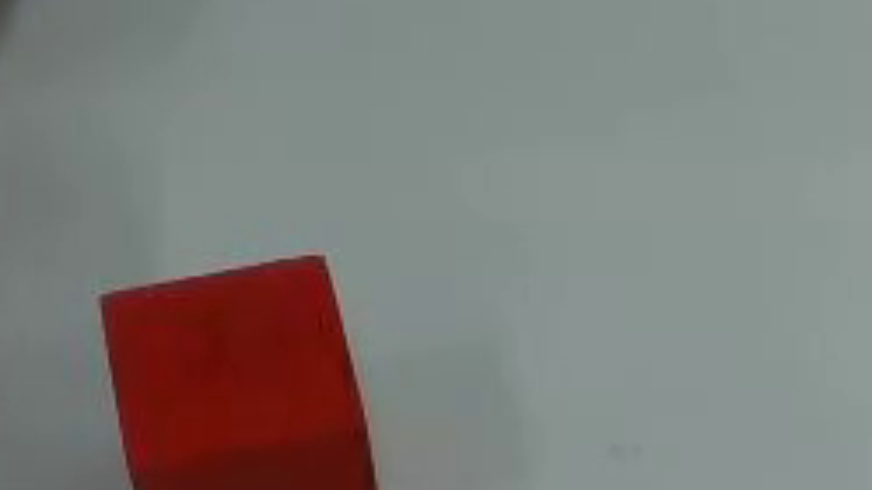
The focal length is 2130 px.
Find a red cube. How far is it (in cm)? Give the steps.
Position in the image: (236, 383)
Edges: (124, 447), (358, 401)
Apparent size = √((358 − 124)² + (447 − 401)²) = 238 px
True size ≈ 4.8 cm
Depth = focal length × true size ÷ apparent size = 2130 × 4.8 ÷ 238 = 43.0 cm
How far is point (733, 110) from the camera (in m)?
0.561
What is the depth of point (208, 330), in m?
0.448
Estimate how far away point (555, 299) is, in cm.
51.8
